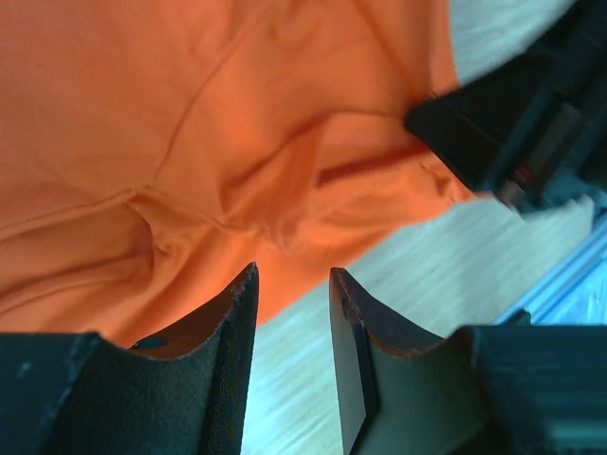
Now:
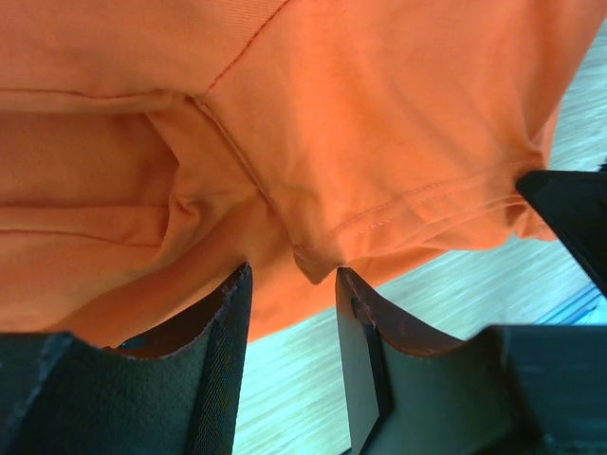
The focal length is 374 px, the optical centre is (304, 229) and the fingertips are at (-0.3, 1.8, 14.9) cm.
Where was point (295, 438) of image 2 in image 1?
[320, 418]
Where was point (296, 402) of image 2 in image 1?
[310, 385]
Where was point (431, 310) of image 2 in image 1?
[409, 292]
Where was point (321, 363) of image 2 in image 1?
[323, 349]
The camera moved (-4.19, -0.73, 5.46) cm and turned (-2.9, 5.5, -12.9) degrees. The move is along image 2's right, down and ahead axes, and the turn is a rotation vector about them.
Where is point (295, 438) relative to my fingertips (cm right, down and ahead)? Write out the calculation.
Same point in image 1: (320, 418)
Lens distortion: small
Corrected for the turn = (320, 418) rotated by (2.9, -5.5, 12.9) degrees = (245, 391)
Parallax in x = 245 - 295 = -50 px
Pixels from centre = 245 - 304 = -59 px
Depth = (focal length · move right - pixels from centre · move ahead) / parallax = (374 · (-4.19) - (-59) · 5.46) / (-50) = (-1567.06 - (-322.14)) / (-50) = -1244.92 / (-50) = 24.9 cm
Right of the camera = (x - centre x) · depth / focal length = (295 - 304) · 24.9 / 374 = -0.6 cm
Down from the camera = (y - centre y) · depth / focal length = (438 - 229) · 24.9 / 374 = 13.9 cm
From the fingertips = (right, down, depth) - fingertips = (-0.6, 13.9, 24.9) - (-0.3, 1.8, 14.9) = (-0.3, 12.1, 10.0) cm
Between the fingers? no
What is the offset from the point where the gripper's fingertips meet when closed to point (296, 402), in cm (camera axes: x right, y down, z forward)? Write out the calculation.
Same point in image 1: (310, 385)
Lens distortion: small
Corrected for the turn = (310, 385) rotated by (2.9, -5.5, 12.9) degrees = (242, 358)
Parallax in x = 242 - 296 = -54 px
Pixels from centre = 242 - 304 = -62 px
Depth = (focal length · move right - pixels from centre · move ahead) / parallax = (374 · (-4.19) - (-62) · 5.46) / (-54) = (-1567.06 - (-338.52)) / (-54) = -1228.54 / (-54) = 22.8 cm
Right of the camera = (x - centre x) · depth / focal length = (296 - 304) · 22.8 / 374 = -0.5 cm
Down from the camera = (y - centre y) · depth / focal length = (402 - 229) · 22.8 / 374 = 10.5 cm
From the fingertips = (right, down, depth) - fingertips = (-0.5, 10.5, 22.8) - (-0.3, 1.8, 14.9) = (-0.2, 8.7, 7.9) cm
Between the fingers? no
